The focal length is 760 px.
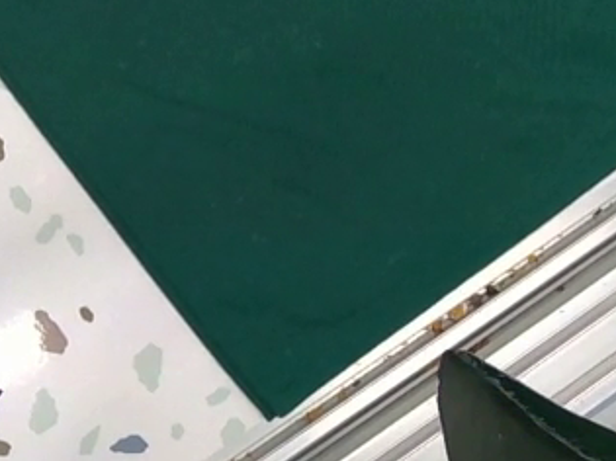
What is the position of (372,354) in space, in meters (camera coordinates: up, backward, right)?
(-0.058, -0.356, 0.029)

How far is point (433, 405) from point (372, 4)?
18.9cm

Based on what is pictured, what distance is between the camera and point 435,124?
343 mm

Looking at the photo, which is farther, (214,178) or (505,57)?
(505,57)

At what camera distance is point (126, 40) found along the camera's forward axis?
0.300 meters

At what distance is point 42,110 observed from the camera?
0.296 metres

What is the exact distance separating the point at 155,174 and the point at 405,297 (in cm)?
12.7

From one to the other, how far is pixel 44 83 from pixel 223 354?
13.8 cm

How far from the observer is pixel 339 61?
325 millimetres

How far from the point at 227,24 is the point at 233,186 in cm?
6.7

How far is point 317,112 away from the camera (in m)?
0.327

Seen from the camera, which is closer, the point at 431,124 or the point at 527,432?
the point at 527,432

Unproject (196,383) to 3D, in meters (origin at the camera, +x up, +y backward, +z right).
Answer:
(-0.068, -0.336, -0.050)

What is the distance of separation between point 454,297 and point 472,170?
0.060 m

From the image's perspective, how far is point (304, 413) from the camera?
0.353 metres

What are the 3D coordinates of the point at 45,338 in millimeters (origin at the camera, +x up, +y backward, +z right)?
(-46, -314, -110)

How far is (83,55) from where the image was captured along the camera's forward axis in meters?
0.296

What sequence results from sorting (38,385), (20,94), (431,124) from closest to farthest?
(20,94)
(38,385)
(431,124)

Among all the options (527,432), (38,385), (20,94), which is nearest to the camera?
(527,432)

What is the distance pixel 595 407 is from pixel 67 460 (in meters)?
0.261

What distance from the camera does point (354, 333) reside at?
35.1cm

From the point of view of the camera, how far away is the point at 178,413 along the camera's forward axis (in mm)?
336
